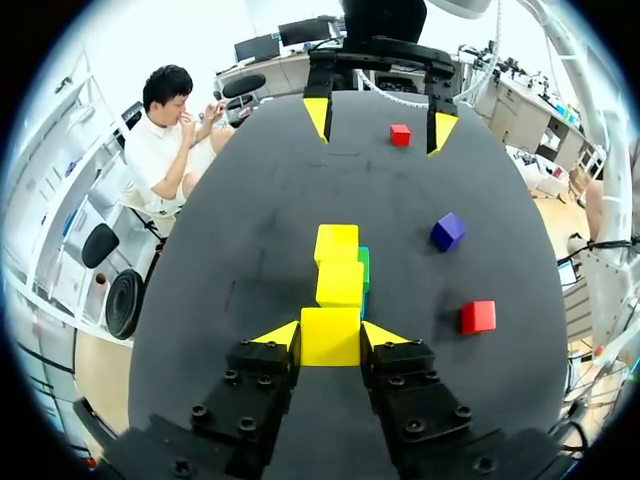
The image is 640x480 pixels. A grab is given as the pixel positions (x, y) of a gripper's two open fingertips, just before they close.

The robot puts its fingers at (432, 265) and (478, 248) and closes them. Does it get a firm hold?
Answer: No

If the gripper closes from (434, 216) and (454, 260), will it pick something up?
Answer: Yes

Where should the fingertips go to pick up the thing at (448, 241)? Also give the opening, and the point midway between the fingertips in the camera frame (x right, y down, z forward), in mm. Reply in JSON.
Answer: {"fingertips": [[423, 246], [468, 231]], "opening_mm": 76, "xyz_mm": [148, -8, 236]}

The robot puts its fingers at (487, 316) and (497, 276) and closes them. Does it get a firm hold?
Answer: No

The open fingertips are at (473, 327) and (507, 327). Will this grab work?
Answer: No

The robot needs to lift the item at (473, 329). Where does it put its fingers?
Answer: [[462, 300], [486, 338]]

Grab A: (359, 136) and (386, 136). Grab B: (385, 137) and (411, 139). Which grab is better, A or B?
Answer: B

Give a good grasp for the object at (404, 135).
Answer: [[386, 139], [411, 139]]

